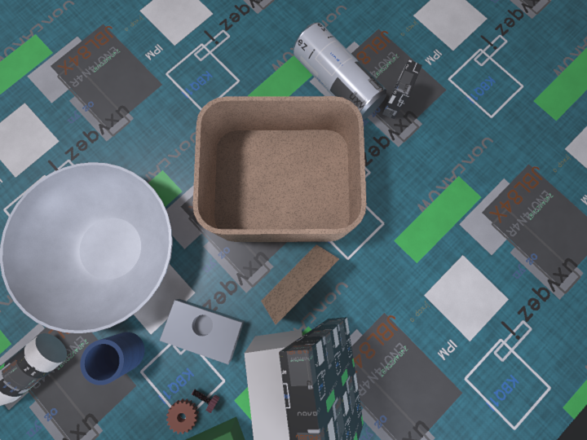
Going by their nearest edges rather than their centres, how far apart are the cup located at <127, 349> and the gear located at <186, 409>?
0.06m
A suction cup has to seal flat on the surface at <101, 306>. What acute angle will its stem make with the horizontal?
48 degrees
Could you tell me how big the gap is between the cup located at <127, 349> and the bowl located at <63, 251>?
0.01m
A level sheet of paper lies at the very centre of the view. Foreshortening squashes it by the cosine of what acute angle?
9 degrees
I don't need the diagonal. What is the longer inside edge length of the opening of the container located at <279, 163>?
0.18m
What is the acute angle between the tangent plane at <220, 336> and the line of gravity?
90 degrees
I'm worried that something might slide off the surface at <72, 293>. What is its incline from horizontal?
38 degrees
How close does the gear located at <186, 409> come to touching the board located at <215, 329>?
0.06m
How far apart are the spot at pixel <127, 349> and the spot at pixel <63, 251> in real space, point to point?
0.16m
